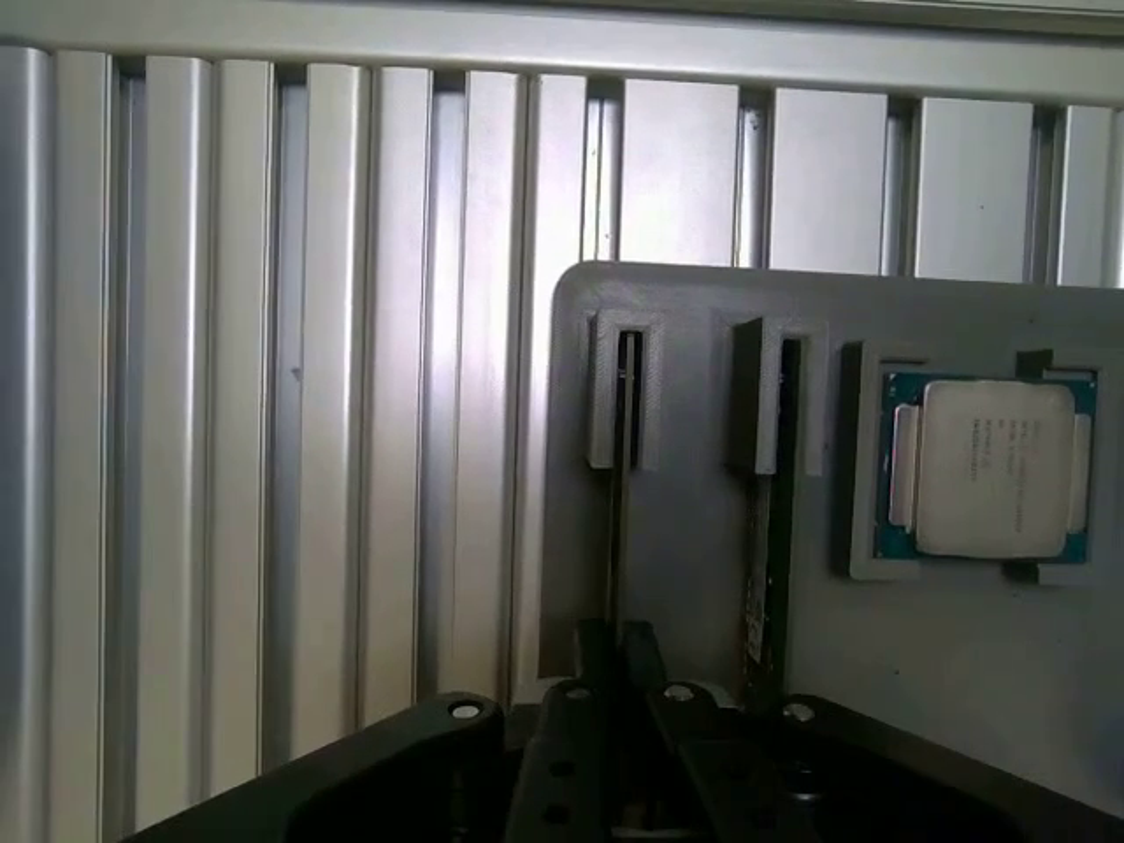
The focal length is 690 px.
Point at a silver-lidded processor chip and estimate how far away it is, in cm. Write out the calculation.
Location: (984, 466)
Endpoints: (994, 557), (1005, 382)
Span in the image = sqrt((1005 - 994)^2 + (557 - 382)^2) = 175 px
True span: about 4.2 cm
Depth = focal length * true span / span in the image = 690 * 4.2 / 175 = 16.6 cm
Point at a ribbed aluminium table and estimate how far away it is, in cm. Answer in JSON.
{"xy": [264, 441], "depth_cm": 17.8}
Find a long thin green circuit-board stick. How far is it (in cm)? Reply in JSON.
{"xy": [620, 475], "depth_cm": 15.5}
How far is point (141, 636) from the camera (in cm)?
17.6
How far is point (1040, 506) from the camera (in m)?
0.164
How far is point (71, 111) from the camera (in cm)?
17.2
